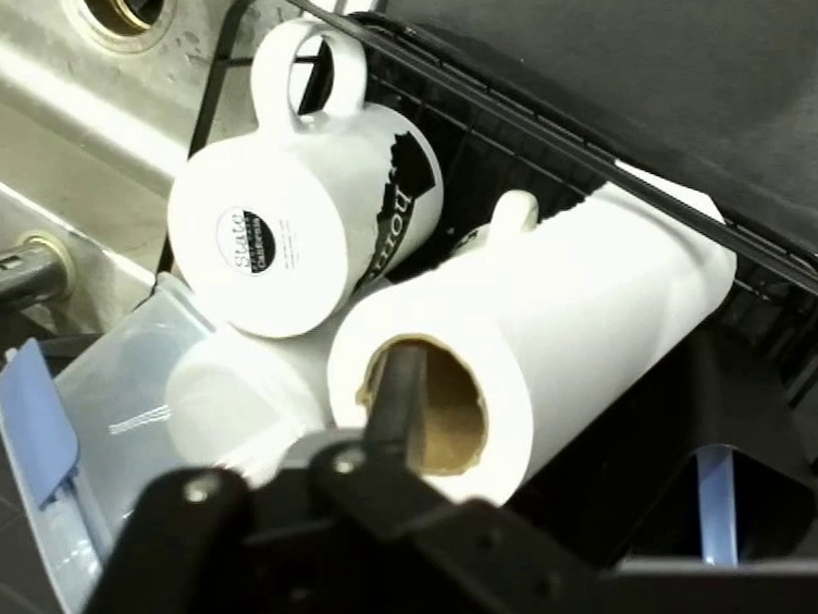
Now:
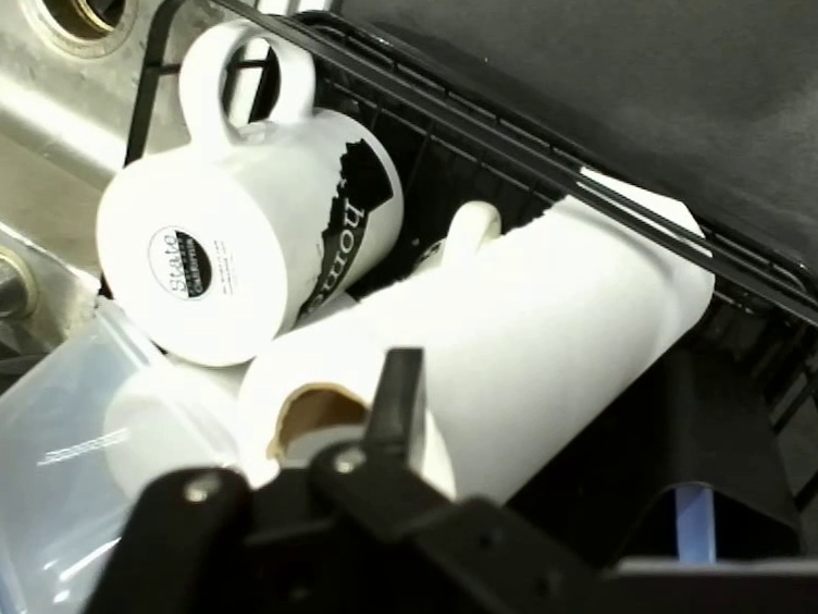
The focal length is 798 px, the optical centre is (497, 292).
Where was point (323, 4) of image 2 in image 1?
[369, 5]
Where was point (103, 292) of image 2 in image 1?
[166, 268]
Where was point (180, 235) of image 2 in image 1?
[247, 215]
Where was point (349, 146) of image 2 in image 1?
[397, 137]
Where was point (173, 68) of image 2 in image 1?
[243, 60]
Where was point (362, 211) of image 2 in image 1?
[410, 198]
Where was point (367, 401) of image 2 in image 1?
[452, 348]
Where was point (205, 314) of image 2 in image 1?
[267, 287]
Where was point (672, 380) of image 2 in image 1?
[696, 357]
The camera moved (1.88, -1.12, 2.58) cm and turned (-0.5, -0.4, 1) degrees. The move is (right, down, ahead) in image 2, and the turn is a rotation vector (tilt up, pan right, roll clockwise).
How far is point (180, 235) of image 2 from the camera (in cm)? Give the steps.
Match in image 1: (247, 215)
Lens distortion: small
Corrected for the turn = (247, 215) rotated by (0.5, 0.4, -1) degrees = (252, 212)
Parallax in x = 252 - 180 = 72 px
Pixels from centre = 252 - 497 = -245 px
Depth = (focal length * move right - pixels from centre * move ahead) / parallax = (798 * 1.88 - (-245) * 2.58) / 72 = (1500.24 - (-632.1)) / 72 = 2132.34 / 72 = 29.6 cm
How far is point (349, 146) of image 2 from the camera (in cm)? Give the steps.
Match in image 1: (397, 137)
Lens distortion: small
Corrected for the turn = (397, 137) rotated by (0.5, 0.4, -1) degrees = (400, 132)
Parallax in x = 400 - 349 = 51 px
Pixels from centre = 400 - 497 = -97 px
Depth = (focal length * move right - pixels from centre * move ahead) / parallax = (798 * 1.88 - (-97) * 2.58) / 51 = (1500.24 - (-250.26)) / 51 = 1750.5 / 51 = 34.3 cm
